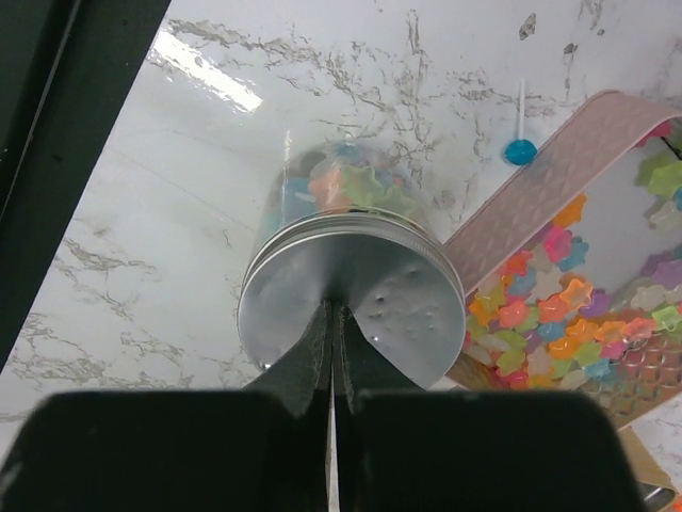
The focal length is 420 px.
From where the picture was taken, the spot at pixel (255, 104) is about 20.9 centimeters away.
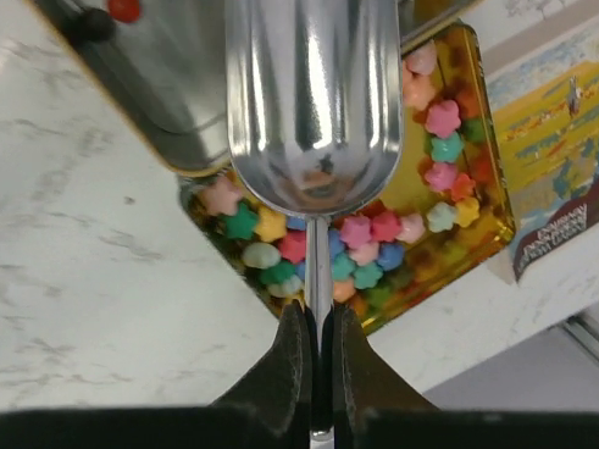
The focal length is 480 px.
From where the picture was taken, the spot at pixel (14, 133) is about 24.4 centimeters away.
